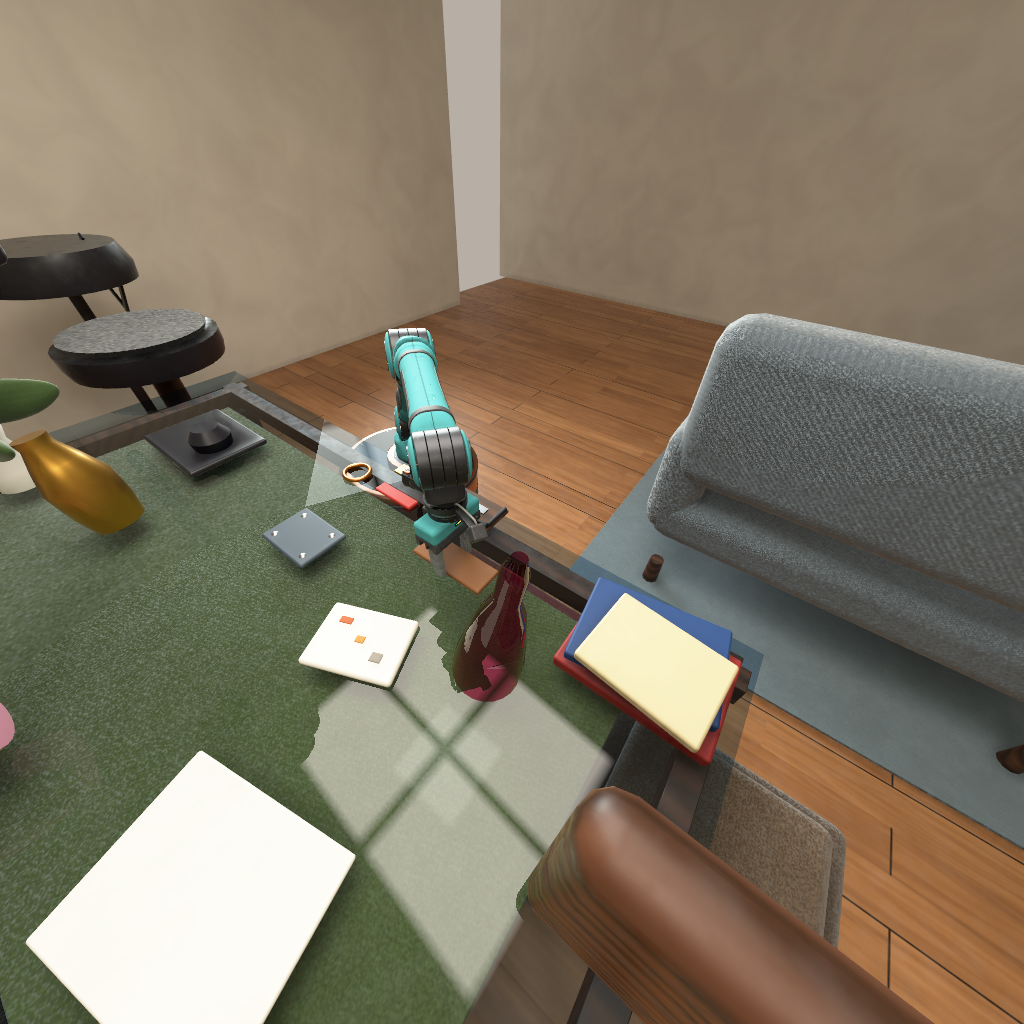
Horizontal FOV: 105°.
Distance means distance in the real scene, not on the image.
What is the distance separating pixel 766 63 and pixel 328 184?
3673 mm

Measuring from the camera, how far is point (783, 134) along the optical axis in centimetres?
336.7

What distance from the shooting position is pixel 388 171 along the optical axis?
337.8 cm

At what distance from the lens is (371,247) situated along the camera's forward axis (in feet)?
11.610

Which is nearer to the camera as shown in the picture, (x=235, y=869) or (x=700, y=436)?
(x=235, y=869)

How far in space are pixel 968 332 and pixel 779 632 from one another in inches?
151.55

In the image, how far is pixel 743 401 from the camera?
1.134 metres

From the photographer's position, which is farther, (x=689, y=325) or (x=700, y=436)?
(x=689, y=325)

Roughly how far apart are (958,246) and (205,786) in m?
5.387

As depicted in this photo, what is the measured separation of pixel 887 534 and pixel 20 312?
158.14 inches

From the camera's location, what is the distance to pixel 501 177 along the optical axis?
4.925 m

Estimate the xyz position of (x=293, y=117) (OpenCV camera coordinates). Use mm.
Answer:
(-1504, -2715, 2713)

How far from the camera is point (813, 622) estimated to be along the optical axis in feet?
5.507

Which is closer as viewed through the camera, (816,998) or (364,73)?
(816,998)

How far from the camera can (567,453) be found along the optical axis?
2.549 metres

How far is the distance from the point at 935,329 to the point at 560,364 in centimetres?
329.9

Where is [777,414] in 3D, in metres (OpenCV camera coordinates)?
(0.742, -0.272, 1.101)

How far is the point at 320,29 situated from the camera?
2632 mm

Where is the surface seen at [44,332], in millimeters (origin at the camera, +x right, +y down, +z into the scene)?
(-2644, -1015, 2230)

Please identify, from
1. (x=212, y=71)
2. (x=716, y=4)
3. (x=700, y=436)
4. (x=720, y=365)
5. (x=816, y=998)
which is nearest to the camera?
(x=816, y=998)

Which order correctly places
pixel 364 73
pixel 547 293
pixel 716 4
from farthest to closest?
pixel 547 293 > pixel 716 4 > pixel 364 73

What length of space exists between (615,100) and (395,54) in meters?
2.161

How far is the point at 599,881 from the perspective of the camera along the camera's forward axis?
18.6 cm
